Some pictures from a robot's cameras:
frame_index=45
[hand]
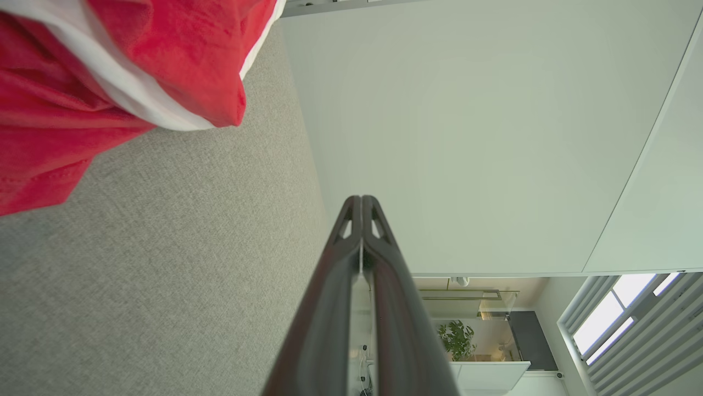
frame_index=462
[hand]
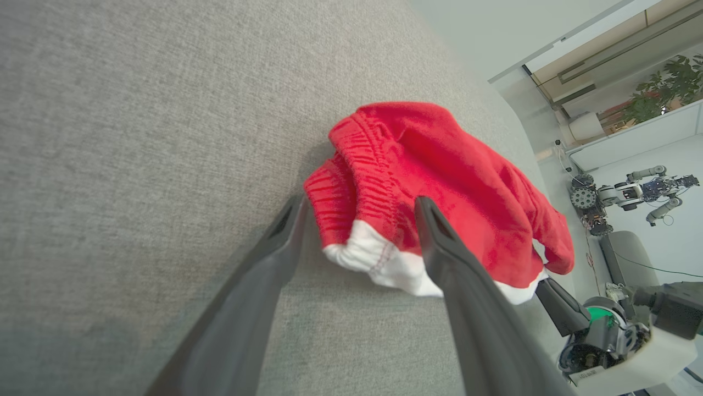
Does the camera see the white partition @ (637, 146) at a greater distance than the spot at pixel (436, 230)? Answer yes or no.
Yes

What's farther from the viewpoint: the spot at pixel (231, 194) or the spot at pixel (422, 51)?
spot at pixel (422, 51)

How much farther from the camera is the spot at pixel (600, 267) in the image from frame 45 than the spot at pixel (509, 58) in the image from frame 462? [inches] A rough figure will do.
7

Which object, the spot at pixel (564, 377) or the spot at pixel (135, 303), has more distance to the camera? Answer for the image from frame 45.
spot at pixel (564, 377)

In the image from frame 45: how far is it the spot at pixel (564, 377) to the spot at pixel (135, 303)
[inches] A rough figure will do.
180

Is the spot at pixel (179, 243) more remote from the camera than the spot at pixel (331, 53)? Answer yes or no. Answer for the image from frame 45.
No

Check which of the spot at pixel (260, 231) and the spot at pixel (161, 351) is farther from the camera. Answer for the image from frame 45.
spot at pixel (260, 231)

